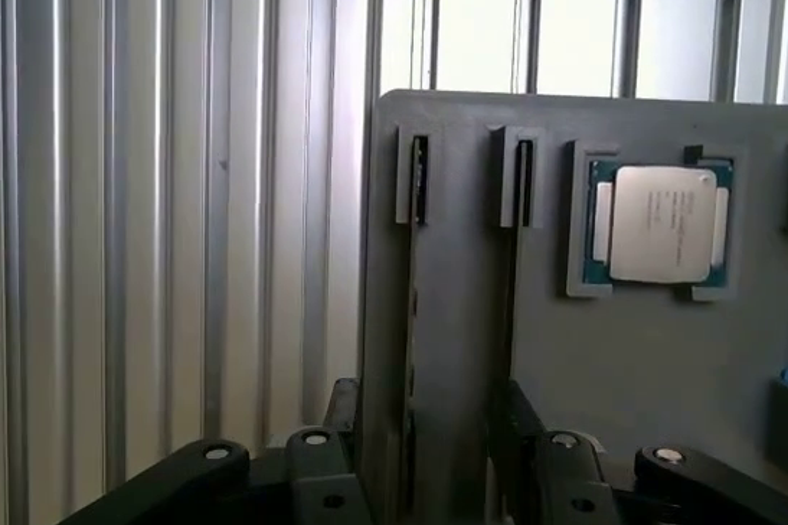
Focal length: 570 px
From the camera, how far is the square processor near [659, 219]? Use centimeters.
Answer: 20.4
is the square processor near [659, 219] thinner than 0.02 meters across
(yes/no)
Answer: No
